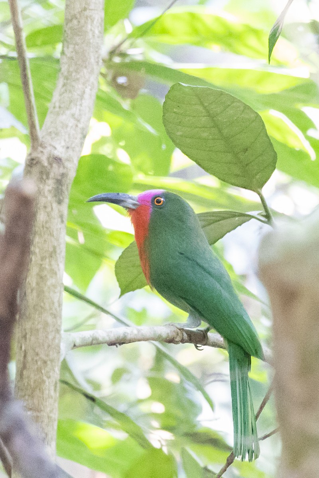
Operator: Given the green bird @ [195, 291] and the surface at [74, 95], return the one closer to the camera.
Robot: The surface at [74, 95].
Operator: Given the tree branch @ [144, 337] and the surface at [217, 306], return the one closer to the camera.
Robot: The tree branch @ [144, 337].
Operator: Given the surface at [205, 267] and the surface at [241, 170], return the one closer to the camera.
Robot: The surface at [241, 170].
